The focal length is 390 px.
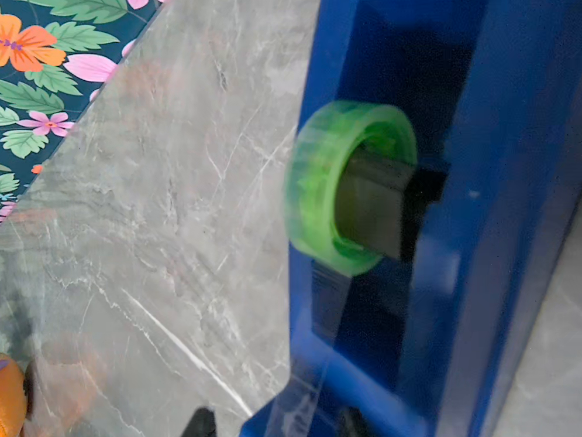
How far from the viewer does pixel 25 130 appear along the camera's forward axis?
44.5 cm

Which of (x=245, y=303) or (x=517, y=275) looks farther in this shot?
(x=245, y=303)

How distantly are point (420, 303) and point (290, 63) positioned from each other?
0.147 meters

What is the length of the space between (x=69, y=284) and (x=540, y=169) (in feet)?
1.496

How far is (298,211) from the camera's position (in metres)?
0.095

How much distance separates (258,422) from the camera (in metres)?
0.124

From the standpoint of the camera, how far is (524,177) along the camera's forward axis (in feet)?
0.260

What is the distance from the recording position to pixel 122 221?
33.2 cm

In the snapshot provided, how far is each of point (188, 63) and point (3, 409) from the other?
18.68 inches

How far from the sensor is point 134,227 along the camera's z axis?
1.041ft

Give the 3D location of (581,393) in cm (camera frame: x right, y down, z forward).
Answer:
(8.5, 4.8, 12.4)

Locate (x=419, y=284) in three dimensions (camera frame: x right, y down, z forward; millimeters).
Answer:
(28, 13, 89)

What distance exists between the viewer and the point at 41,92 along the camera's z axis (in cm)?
38.7

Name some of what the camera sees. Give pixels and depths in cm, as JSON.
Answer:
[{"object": "tape dispenser", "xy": [535, 167], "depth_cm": 8.0}]

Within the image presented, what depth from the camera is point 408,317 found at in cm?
9.4

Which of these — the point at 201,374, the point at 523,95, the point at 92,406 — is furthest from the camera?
the point at 92,406

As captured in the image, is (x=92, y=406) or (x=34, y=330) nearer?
(x=92, y=406)

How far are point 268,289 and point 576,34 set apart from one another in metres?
0.168
